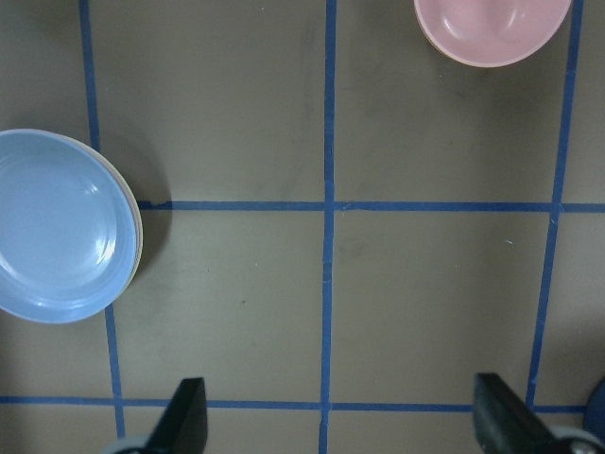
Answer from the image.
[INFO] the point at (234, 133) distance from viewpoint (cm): 45.4
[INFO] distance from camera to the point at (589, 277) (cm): 47.7
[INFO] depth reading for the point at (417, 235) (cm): 46.9
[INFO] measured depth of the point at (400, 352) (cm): 49.7
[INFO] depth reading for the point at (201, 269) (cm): 48.4
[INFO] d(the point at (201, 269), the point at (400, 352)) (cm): 24.3
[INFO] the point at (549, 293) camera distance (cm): 48.2
